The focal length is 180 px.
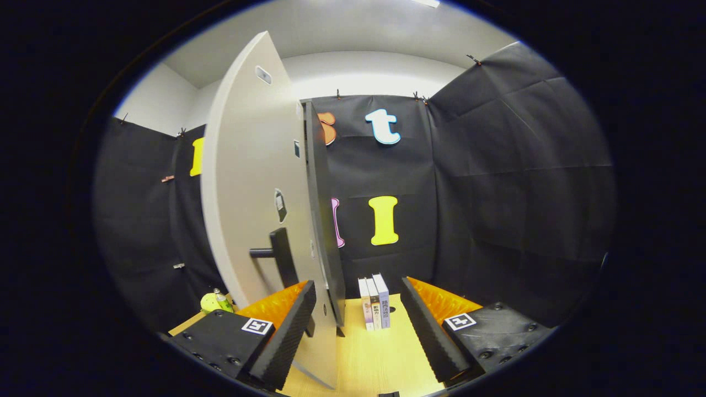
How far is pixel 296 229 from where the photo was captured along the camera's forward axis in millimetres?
283

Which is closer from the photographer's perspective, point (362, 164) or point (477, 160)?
point (477, 160)

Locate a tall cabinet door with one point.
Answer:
(248, 182)

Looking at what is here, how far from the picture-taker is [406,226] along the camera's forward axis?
956mm

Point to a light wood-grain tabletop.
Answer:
[375, 353]

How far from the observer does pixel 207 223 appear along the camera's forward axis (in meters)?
0.092

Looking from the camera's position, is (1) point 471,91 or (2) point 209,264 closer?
(1) point 471,91

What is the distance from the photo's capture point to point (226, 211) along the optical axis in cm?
10.5

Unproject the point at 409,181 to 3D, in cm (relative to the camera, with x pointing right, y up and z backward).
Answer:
(28.4, 15.4, -95.0)

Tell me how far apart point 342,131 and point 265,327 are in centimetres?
100.2

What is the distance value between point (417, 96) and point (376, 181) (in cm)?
75.6

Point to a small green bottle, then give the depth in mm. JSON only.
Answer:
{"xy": [223, 300], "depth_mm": 523}

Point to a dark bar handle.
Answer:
(278,256)

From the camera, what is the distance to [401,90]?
0.952 metres

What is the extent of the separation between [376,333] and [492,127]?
3.511ft

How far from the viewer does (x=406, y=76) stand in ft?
3.117

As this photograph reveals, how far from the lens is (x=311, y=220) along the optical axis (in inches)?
16.33

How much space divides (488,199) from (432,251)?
0.492 meters

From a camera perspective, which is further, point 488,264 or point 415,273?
point 415,273

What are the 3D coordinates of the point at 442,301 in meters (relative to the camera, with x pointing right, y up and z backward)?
(0.055, -0.071, -0.092)

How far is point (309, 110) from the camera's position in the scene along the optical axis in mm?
418
